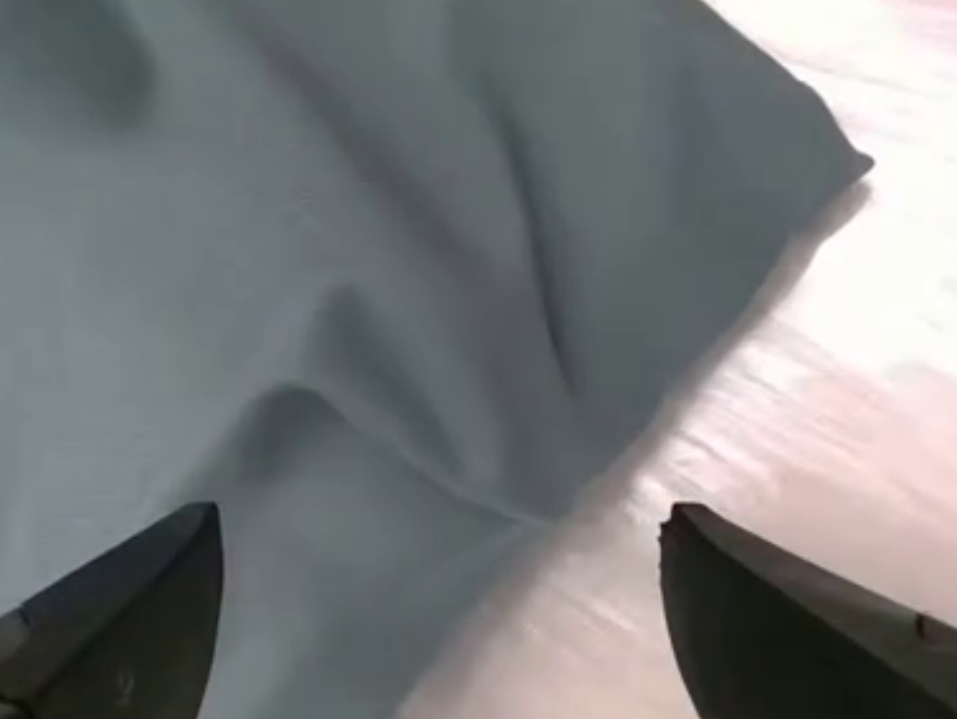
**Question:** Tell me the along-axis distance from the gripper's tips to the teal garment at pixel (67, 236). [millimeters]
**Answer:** 82 millimeters from the fingertips.

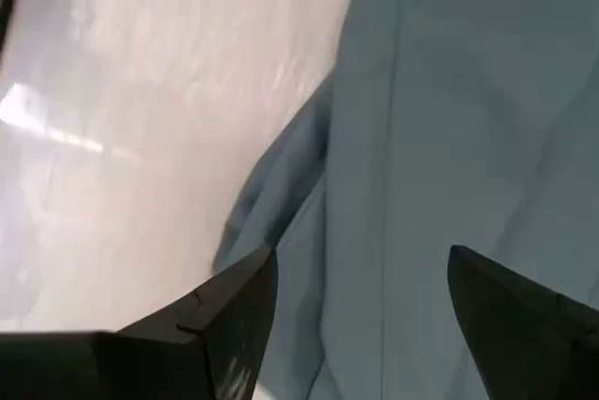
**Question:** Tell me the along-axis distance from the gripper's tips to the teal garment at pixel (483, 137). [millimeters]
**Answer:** 121 millimeters from the fingertips.

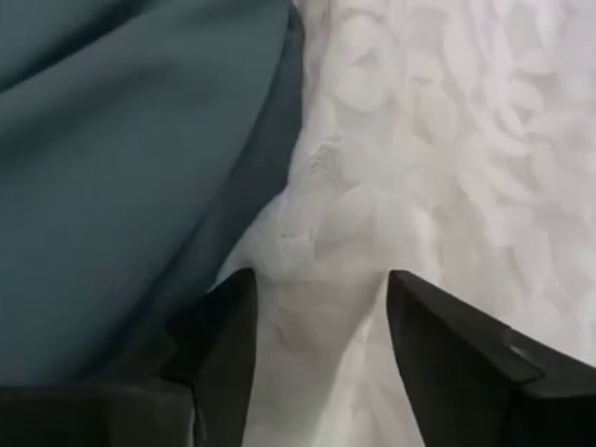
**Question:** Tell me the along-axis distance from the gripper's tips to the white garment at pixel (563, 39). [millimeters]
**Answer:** 87 millimeters from the fingertips.

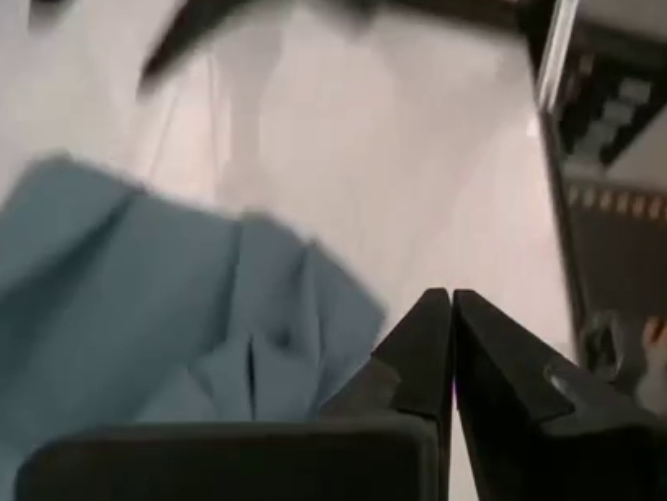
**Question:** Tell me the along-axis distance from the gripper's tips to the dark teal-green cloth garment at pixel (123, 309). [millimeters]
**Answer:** 212 millimeters from the fingertips.

